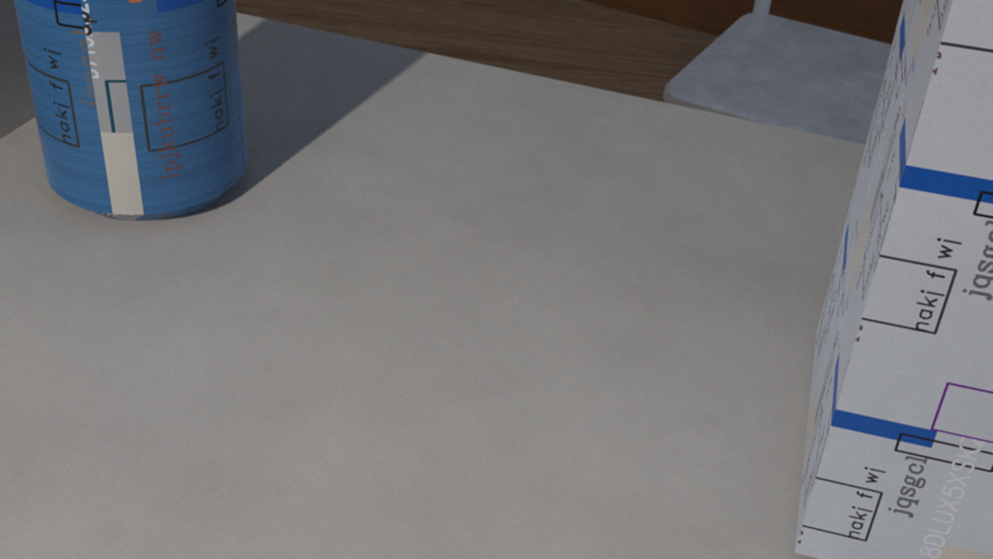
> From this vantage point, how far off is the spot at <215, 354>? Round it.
33 cm
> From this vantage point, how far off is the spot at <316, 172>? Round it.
41 cm
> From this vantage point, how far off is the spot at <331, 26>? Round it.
313 cm
